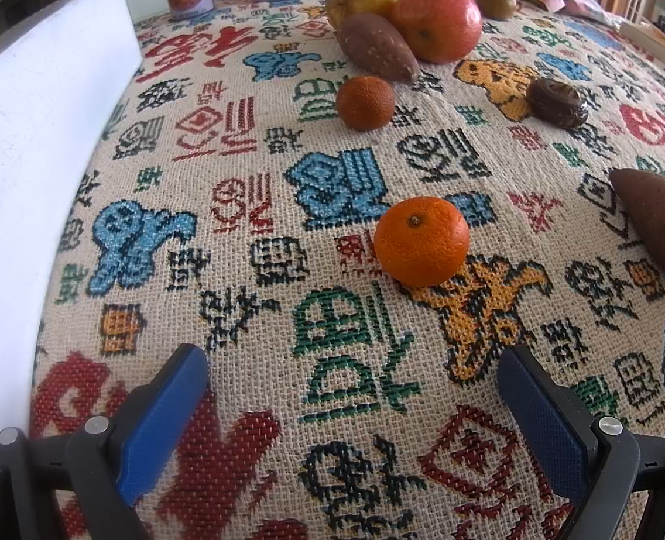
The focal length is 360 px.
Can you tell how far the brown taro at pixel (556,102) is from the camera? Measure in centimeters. roughly 17.4 cm
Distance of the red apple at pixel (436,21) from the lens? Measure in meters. roughly 0.193 m
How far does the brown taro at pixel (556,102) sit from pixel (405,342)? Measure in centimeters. roughly 17.9 cm
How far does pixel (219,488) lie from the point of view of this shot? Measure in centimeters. roughly 9.4 cm
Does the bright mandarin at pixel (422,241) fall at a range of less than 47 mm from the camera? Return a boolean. false
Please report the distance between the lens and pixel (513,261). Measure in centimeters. roughly 13.2 cm
